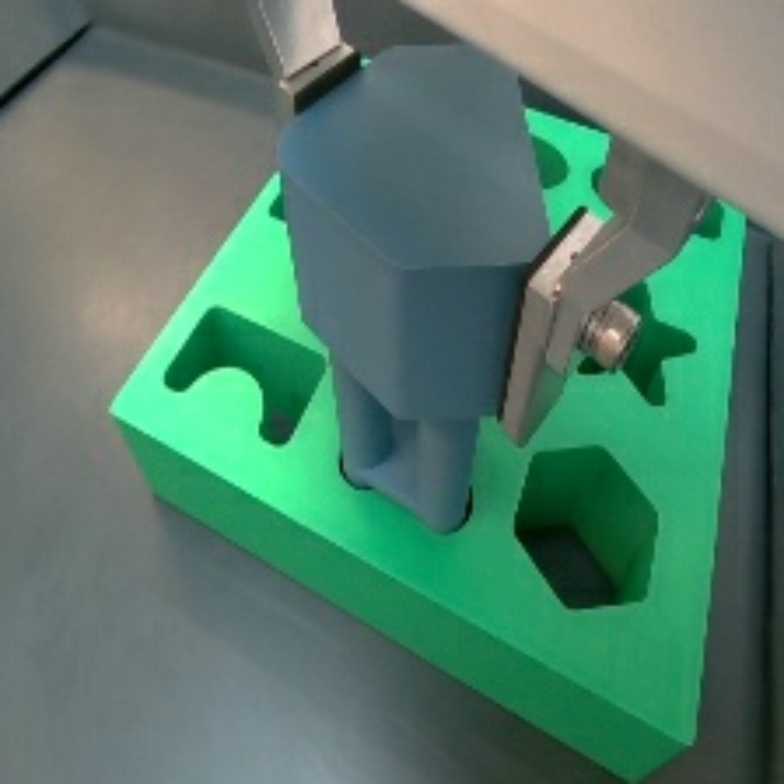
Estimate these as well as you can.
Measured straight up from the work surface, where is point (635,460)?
0.050 meters
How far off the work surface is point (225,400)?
0.052 meters
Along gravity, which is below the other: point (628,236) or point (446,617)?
Point (446,617)
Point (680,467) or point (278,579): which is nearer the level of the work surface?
Point (278,579)
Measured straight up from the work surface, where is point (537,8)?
0.195 meters
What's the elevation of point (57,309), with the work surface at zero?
0.000 meters
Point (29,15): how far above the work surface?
0.021 meters
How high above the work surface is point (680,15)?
0.199 meters
